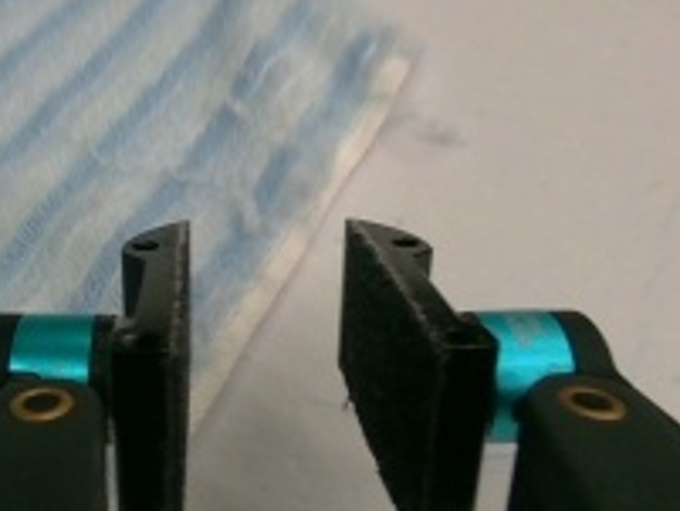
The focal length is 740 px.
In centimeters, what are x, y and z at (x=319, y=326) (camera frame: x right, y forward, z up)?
(-0.4, 14.2, -1.4)

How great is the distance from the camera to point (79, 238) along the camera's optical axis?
0.14 metres

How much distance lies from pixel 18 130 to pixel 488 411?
5.09 inches

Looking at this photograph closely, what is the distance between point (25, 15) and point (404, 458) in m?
0.16

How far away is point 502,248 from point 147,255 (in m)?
0.09

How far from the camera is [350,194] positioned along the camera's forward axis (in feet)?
0.53

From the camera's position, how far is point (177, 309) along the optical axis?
0.261 ft

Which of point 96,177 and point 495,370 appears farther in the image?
point 96,177

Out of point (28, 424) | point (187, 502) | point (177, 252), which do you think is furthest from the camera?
point (187, 502)

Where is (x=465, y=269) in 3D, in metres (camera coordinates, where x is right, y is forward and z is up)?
(0.024, 0.154, -0.003)

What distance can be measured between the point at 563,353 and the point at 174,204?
95mm

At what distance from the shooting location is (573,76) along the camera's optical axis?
18.9 centimetres

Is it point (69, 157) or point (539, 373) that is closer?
point (539, 373)

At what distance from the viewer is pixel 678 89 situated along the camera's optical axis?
0.19 metres

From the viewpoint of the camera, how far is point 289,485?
125 mm

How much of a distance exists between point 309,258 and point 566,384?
0.08 metres

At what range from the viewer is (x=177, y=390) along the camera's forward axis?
7.3 cm

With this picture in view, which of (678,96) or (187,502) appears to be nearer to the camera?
(187,502)

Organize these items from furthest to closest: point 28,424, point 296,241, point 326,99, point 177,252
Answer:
1. point 326,99
2. point 296,241
3. point 177,252
4. point 28,424

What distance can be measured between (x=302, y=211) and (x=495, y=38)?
74 millimetres

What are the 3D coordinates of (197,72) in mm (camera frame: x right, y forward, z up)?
(-34, 176, 44)

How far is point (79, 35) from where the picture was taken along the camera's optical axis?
17.8 centimetres

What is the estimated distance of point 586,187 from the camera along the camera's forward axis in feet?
0.56
